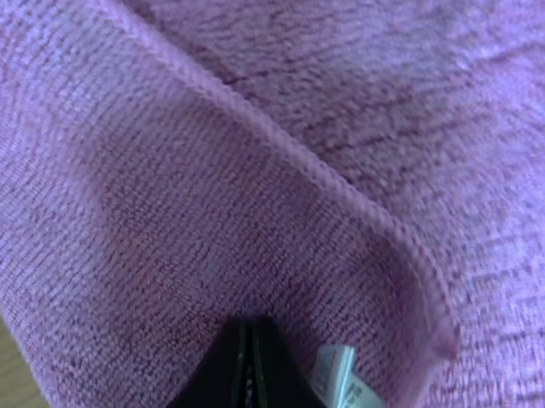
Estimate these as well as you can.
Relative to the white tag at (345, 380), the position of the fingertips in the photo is higher.
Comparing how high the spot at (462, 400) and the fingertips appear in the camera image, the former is lower.
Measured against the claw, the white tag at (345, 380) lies right.
